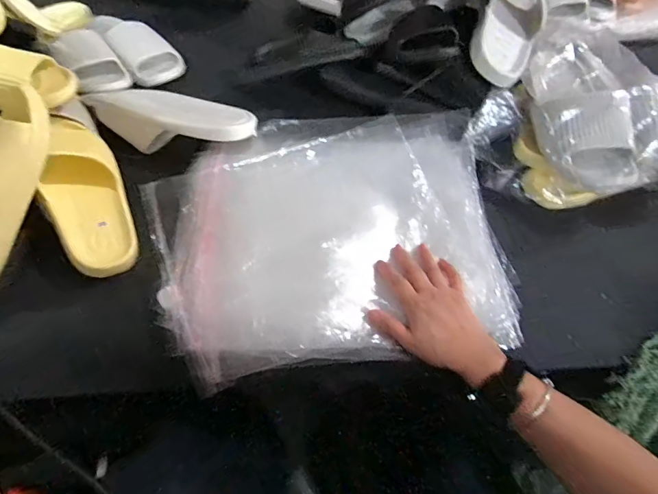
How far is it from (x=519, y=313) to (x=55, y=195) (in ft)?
1.99

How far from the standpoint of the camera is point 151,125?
0.60 m

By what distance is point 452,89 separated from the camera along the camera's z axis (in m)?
0.61

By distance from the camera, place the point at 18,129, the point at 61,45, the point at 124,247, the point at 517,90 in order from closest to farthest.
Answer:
the point at 18,129, the point at 124,247, the point at 517,90, the point at 61,45

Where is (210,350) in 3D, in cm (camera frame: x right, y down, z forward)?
(-13.2, 11.5, 42.8)

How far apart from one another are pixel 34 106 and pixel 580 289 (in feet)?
2.35

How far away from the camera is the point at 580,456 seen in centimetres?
36.5

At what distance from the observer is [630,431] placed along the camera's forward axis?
18.29 inches

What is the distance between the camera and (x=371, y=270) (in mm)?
509

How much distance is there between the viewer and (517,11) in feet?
2.28

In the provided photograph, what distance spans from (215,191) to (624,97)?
0.58 metres

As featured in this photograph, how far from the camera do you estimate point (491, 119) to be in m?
0.59

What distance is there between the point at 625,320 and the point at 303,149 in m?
0.48

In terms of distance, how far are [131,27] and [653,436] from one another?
1.02m

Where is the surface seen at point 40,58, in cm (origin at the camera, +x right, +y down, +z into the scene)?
(-39.8, -26.0, 53.2)

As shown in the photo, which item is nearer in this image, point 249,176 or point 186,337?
point 186,337

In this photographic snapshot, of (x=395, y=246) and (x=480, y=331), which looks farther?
(x=395, y=246)

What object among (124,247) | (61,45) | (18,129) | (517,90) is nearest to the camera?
(18,129)

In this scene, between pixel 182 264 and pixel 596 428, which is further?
pixel 182 264

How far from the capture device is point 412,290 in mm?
475

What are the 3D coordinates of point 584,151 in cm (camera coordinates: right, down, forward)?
(35.6, -13.2, 53.7)

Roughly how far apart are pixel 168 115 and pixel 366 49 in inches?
13.32

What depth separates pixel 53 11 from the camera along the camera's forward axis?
773 millimetres
